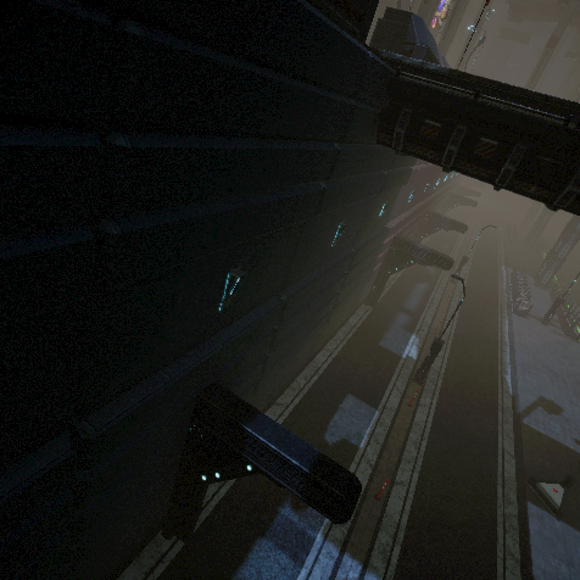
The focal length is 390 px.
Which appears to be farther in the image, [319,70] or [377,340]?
[377,340]

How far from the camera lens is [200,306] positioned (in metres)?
6.86

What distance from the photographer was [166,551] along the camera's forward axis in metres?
9.97

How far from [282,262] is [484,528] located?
11.6 meters

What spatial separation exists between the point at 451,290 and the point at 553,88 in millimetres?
44488

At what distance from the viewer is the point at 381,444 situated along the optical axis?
50.4 ft

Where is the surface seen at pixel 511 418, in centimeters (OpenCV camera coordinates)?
(1067, 615, 1937)

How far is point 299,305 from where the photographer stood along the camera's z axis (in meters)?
11.7

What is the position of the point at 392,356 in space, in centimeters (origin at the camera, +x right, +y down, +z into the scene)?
(545, 347, 2100)

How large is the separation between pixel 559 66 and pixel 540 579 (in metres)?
63.7

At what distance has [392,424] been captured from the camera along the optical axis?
54.1 feet

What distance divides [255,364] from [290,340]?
2.29 m

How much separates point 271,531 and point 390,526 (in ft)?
12.8

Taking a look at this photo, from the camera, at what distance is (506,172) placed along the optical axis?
29.5ft

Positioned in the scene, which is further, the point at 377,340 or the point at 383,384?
the point at 377,340

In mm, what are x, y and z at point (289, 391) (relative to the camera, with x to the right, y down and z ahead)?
(-37, 4141, 16244)

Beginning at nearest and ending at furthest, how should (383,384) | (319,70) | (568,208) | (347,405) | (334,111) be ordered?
1. (319,70)
2. (334,111)
3. (568,208)
4. (347,405)
5. (383,384)

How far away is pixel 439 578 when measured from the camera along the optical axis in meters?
11.6

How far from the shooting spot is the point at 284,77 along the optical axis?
18.1ft

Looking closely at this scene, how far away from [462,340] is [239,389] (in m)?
19.1

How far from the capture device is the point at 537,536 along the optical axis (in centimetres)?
1388

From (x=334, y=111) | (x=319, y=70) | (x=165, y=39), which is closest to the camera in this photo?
(x=165, y=39)

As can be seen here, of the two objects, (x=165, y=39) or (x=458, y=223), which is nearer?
(x=165, y=39)
